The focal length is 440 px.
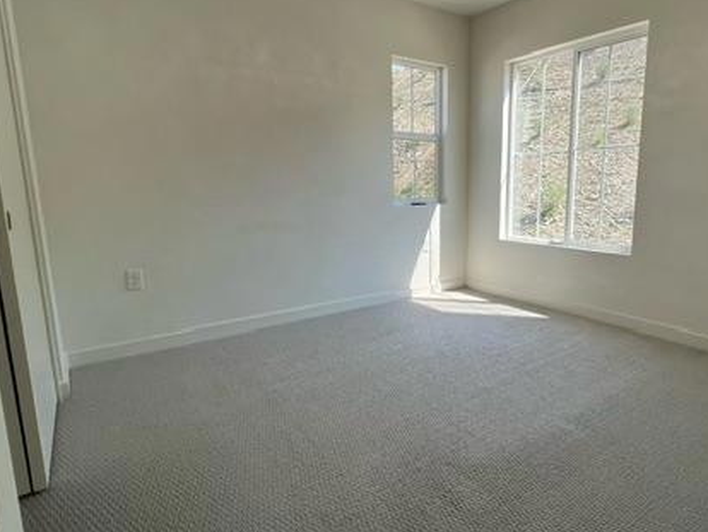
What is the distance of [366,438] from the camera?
6.22 feet

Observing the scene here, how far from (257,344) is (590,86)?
3035mm

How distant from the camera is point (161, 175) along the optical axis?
297 cm

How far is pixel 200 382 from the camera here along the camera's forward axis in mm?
2583

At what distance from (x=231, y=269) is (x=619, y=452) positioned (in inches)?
102

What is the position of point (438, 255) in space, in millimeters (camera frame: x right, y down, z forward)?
(843, -99, 4174)

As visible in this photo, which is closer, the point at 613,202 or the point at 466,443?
the point at 466,443

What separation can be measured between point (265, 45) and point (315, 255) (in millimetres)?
1502

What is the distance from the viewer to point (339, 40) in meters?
3.37

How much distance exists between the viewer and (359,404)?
218cm

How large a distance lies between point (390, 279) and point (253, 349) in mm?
1402

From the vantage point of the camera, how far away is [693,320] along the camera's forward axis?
8.30 feet

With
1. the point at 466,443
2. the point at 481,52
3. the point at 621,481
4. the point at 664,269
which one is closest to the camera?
the point at 621,481

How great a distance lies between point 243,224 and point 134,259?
678 millimetres

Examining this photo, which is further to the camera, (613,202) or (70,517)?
(613,202)

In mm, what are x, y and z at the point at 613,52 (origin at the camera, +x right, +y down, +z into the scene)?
(1859, -1531, 2888)

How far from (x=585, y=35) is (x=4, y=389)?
3703 mm

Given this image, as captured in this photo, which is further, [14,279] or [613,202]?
[613,202]

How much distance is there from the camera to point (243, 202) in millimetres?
3226

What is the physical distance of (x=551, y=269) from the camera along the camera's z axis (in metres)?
3.47

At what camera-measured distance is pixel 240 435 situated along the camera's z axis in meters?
2.01

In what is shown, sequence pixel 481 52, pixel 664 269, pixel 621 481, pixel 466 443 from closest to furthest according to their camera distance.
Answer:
pixel 621 481 → pixel 466 443 → pixel 664 269 → pixel 481 52

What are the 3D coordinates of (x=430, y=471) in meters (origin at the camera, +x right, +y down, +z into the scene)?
(0.30, 0.77, 1.65)
